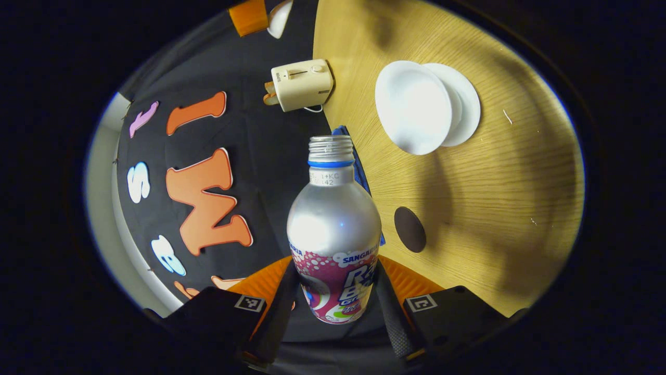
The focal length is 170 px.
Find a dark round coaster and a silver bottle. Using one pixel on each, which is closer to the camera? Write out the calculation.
Dark round coaster: at (409, 229), depth: about 28.5 cm
Silver bottle: at (333, 219), depth: about 8.5 cm
Comparison: 8.5 < 28.5
Closer to the camera: silver bottle
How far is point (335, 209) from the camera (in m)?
0.087
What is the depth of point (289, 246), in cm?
52.7
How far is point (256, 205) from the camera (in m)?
0.511
